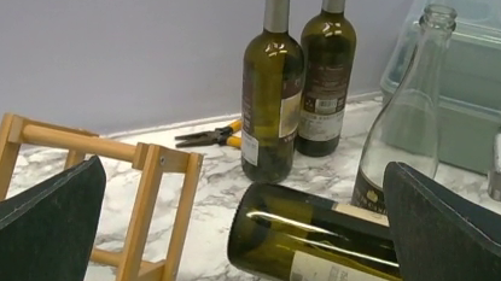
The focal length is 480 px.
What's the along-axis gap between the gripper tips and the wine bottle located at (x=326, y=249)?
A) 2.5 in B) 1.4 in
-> A) 2.5 in
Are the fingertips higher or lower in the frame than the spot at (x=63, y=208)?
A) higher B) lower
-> A) higher
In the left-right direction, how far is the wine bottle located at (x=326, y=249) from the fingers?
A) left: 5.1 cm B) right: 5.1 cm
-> B) right: 5.1 cm
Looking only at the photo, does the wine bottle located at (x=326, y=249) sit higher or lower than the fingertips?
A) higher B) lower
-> B) lower
